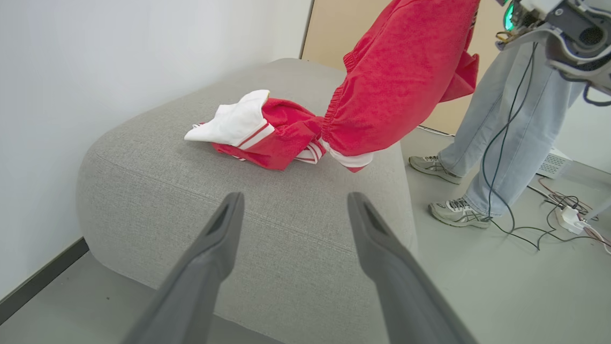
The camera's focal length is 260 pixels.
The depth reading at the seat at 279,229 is 34.2 cm.
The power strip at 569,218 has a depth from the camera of 117.2 cm.
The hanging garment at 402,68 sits 25.4 cm from the camera.
